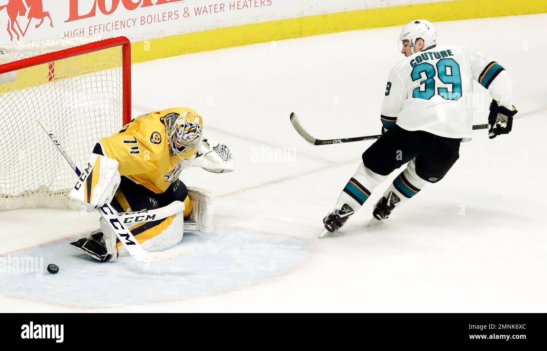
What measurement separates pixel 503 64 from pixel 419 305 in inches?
303

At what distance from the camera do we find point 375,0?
14.5 metres

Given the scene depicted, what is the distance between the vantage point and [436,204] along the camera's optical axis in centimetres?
810

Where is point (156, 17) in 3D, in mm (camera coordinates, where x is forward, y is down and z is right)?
(12727, -1261, -934)

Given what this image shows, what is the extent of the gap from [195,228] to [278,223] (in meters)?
0.49

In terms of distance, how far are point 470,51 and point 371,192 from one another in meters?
0.76

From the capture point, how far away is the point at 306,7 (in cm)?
1415

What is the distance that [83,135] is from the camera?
8.92 metres

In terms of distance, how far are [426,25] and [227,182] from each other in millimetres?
2137

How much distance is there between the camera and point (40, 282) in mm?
6008

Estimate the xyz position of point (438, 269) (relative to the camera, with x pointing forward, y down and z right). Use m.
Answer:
(6.39, 0.37, 0.66)

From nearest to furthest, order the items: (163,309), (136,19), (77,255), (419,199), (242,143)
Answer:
(163,309)
(77,255)
(419,199)
(242,143)
(136,19)

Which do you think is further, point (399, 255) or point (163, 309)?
point (399, 255)

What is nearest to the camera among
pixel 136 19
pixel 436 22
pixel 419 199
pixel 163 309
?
pixel 163 309

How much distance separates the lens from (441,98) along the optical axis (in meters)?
6.73

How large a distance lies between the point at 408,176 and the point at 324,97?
186 inches

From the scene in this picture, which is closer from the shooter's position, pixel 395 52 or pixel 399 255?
pixel 399 255

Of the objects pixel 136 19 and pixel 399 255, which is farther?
pixel 136 19

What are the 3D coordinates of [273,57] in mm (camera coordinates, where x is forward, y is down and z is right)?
(13414, -989, 2)

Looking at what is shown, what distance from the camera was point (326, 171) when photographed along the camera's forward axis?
29.8 ft

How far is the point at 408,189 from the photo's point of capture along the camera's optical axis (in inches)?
282

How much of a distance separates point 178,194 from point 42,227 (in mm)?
766

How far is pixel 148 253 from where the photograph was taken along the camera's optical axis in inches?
246
